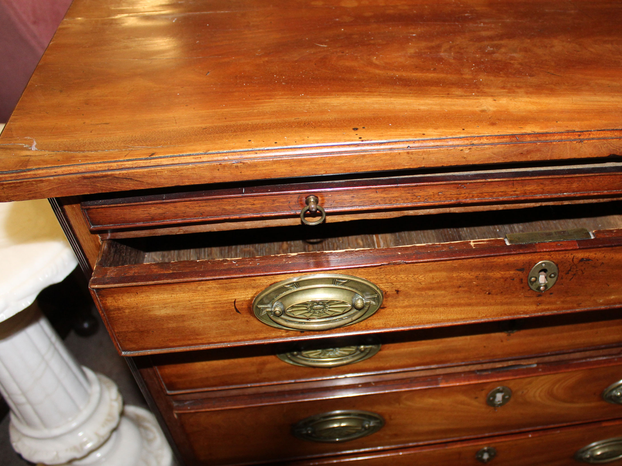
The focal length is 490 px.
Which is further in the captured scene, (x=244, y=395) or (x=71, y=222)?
(x=244, y=395)

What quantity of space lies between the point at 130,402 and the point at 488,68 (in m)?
1.01

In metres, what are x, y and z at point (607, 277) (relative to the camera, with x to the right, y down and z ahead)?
(0.31, 0.05, 0.52)

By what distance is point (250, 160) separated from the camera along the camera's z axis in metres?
0.44

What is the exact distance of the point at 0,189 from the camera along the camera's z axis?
427mm

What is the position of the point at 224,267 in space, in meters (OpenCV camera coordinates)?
(-0.08, 0.03, 0.47)

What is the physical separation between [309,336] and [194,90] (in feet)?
0.96

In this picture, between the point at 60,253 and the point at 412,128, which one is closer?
the point at 412,128

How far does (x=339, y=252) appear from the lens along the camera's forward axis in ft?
1.59

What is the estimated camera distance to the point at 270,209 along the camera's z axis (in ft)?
1.59

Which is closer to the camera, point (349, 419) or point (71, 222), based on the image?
point (71, 222)

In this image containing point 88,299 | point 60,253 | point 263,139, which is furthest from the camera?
point 88,299

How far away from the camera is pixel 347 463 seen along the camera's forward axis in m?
0.80

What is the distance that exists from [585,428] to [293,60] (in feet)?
2.42

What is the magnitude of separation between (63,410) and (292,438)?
15.4 inches

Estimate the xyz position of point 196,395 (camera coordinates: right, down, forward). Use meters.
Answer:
(-0.16, 0.23, 0.68)

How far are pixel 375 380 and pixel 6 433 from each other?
35.2 inches

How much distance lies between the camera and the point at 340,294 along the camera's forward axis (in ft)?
1.64

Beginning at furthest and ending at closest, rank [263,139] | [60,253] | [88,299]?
[88,299]
[60,253]
[263,139]

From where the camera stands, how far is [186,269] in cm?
47

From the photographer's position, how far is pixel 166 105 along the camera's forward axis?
50cm

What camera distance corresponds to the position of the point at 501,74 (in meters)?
0.54

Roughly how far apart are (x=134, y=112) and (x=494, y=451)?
753 millimetres
